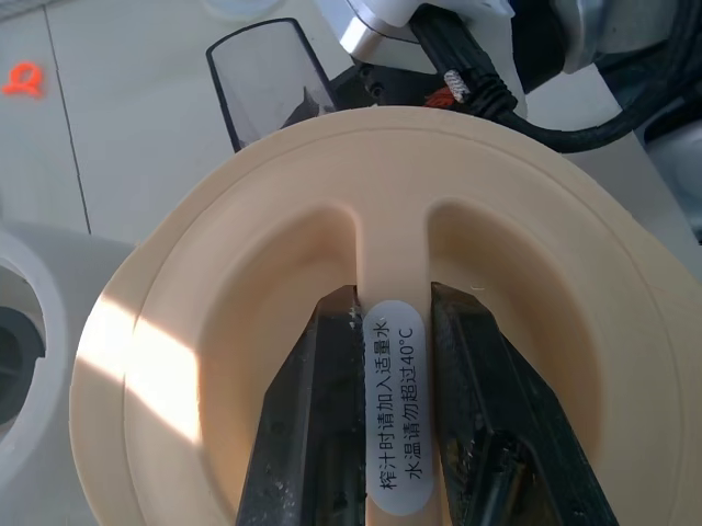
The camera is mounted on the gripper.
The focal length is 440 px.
Which is at a greater distance from the camera, the surface at [407, 372] or the surface at [244, 391]?
surface at [244, 391]

How far does the surface at [666, 433] sit from the surface at [359, 335]? In inches, please.
2.6

Distance from camera to the surface at [666, 433]: does it exceed 2.4 in?
Yes.

What is the distance between the camera and the surface at [20, 92]? In inches, please.
13.3

If you stretched a string from the surface at [20, 92] straight to the surface at [433, 116], how long would it be? In inches, please.
14.9

What's the camera depth reading for the surface at [433, 116]? In inches, please.
4.2

